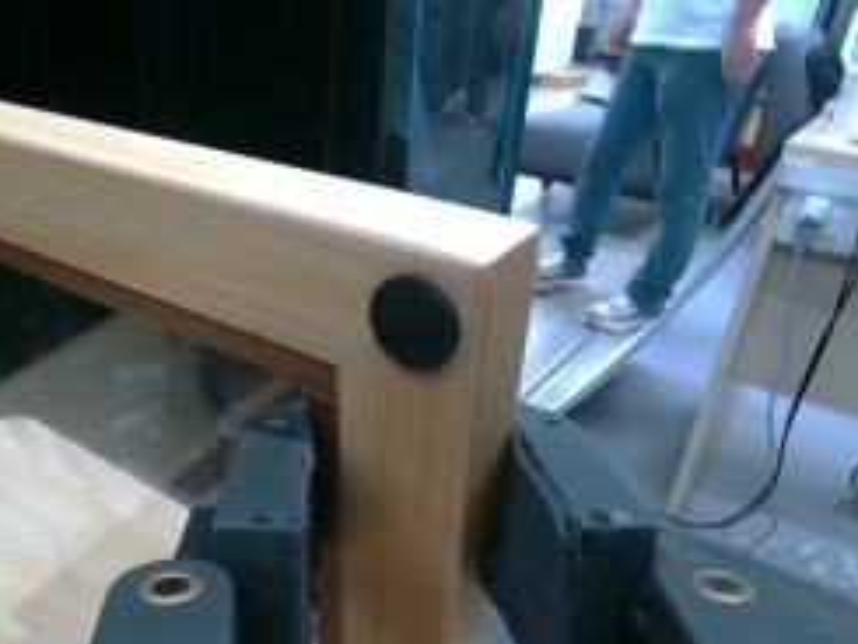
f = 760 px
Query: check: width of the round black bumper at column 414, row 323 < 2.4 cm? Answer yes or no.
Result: yes
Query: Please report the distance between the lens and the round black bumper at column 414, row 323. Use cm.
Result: 7.8 cm
